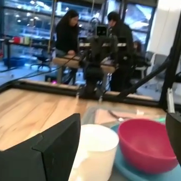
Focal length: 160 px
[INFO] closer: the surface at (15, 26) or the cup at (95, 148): The cup at (95, 148)
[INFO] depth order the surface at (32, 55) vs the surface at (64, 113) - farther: The surface at (32, 55)
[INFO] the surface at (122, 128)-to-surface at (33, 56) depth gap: 4.27 m
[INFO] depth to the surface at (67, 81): 2.67 m
